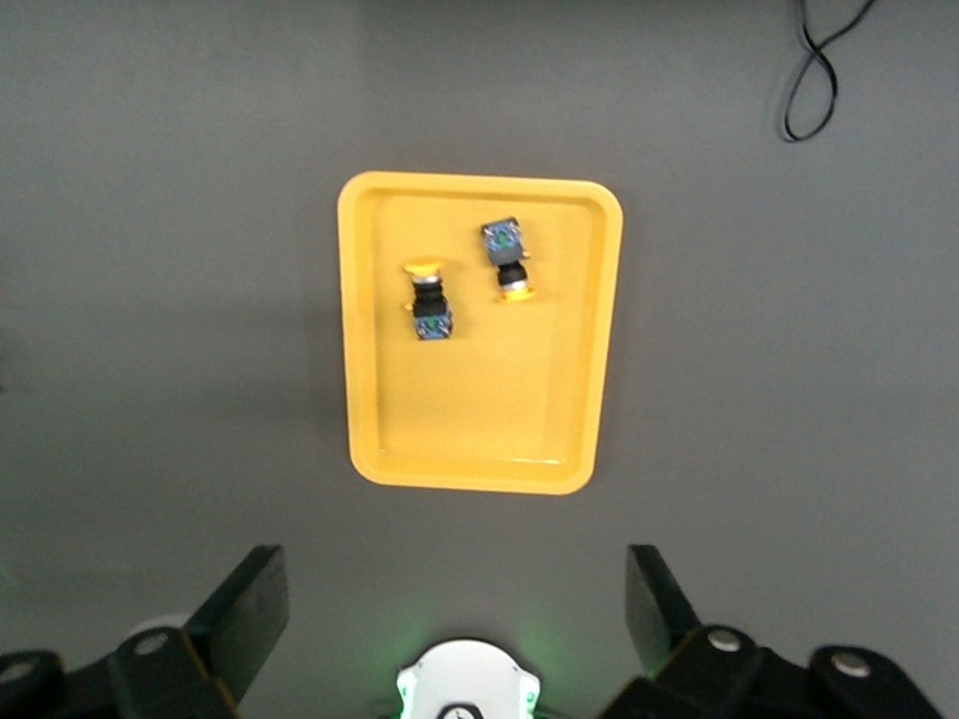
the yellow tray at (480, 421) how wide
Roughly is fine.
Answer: 27 centimetres
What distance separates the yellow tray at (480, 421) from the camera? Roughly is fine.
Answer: 65 centimetres
